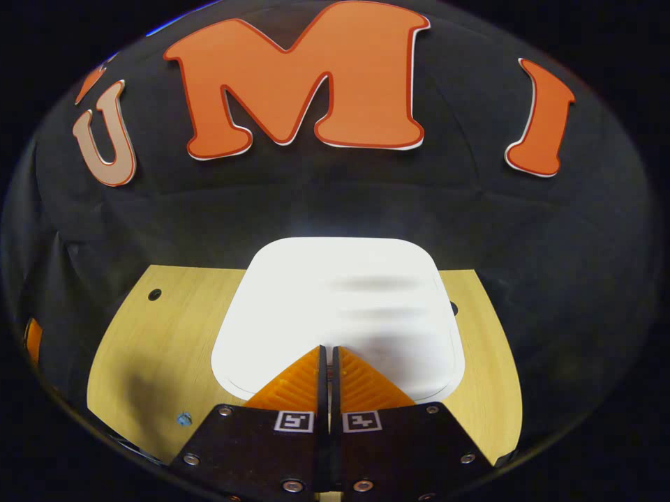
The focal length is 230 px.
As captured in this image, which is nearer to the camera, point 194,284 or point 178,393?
point 178,393

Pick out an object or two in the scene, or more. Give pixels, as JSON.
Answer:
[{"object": "rounded white bin lid", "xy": [338, 307]}]

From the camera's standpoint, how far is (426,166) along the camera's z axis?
294 mm

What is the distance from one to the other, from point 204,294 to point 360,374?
553mm

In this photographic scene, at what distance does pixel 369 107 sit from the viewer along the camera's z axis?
0.219 metres

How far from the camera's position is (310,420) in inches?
2.30

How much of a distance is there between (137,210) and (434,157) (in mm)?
622

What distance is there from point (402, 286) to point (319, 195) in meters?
0.217

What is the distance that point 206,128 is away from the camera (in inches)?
9.02

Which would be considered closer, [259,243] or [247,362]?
[247,362]

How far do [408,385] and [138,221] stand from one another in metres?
0.648

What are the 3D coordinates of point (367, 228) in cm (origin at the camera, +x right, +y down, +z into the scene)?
(6.1, -4.8, 41.2)

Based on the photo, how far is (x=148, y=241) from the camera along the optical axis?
0.471m

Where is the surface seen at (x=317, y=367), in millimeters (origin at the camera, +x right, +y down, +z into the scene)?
(-9, 75, 111)

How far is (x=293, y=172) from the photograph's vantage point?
31.1 centimetres

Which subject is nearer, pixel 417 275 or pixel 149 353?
pixel 417 275

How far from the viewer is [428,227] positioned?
1.343 feet

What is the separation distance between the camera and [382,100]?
0.208 m
